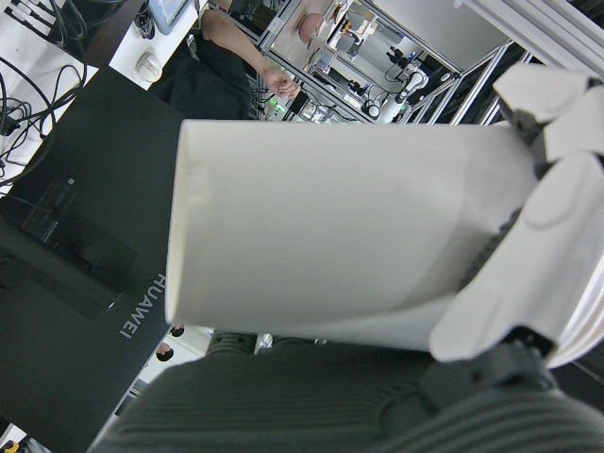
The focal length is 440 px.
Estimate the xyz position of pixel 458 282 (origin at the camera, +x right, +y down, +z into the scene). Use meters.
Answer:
(0.037, 0.013, 0.103)

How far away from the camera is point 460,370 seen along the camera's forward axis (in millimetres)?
86

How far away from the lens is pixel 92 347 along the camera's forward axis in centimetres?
64.9

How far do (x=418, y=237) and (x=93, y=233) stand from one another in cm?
64.4

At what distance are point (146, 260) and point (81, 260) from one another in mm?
96

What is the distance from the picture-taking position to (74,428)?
0.656 m

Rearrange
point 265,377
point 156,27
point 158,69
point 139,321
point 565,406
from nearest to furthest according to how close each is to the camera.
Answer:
1. point 565,406
2. point 265,377
3. point 139,321
4. point 156,27
5. point 158,69

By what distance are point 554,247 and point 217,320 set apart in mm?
78

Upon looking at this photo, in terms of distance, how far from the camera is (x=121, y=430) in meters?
0.087

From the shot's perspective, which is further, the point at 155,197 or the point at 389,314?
the point at 155,197

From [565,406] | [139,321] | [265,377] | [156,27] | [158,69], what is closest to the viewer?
[565,406]

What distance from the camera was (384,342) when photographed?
0.367 feet

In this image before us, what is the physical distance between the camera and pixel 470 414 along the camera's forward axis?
75 mm

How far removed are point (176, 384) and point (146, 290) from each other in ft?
1.937

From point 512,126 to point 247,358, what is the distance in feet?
0.293

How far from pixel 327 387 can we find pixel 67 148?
0.688 m

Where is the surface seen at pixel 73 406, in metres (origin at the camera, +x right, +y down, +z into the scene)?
(-0.345, 0.265, 0.654)

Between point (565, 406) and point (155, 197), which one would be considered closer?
point (565, 406)

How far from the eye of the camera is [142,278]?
0.648m

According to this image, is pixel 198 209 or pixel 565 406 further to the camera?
pixel 198 209

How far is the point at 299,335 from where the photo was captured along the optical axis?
112 mm

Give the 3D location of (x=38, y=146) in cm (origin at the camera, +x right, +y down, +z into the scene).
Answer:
(-43.6, -13.6, 71.8)

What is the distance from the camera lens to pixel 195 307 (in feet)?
0.359
